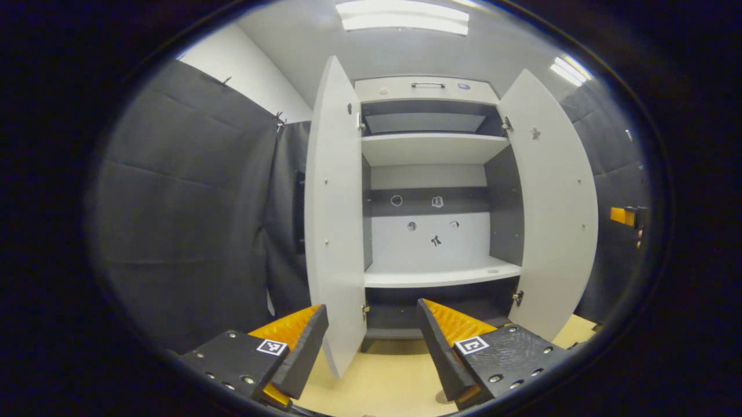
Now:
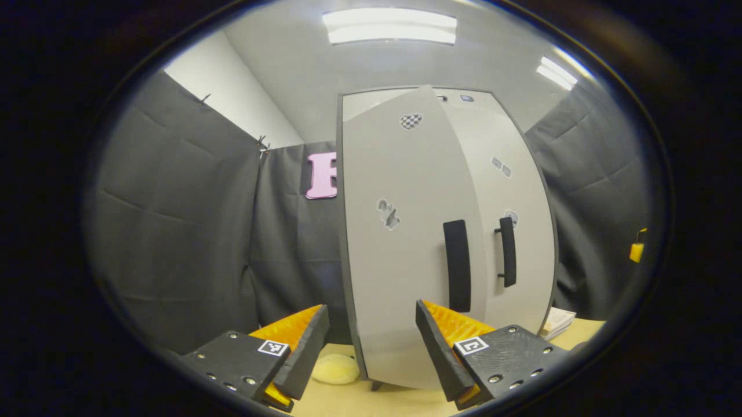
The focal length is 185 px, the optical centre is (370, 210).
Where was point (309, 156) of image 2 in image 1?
hidden
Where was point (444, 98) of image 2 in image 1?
[441, 86]
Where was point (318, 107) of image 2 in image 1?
hidden
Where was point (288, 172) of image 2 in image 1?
[303, 143]
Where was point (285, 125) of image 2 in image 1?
[300, 102]
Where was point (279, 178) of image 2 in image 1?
[295, 150]
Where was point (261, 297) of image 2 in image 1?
[272, 256]
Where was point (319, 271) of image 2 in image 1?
hidden
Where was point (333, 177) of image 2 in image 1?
hidden
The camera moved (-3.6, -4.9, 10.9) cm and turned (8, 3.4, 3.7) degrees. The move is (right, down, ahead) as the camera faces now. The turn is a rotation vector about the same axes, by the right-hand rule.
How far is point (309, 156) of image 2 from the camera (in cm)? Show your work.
In image 1: hidden, so can't triangulate
Depth by eye ≈ 115.3 cm
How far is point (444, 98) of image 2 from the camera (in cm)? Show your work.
In image 1: (441, 86)
Lens distortion: too large to triangulate
Depth by eye ≈ 46.2 cm
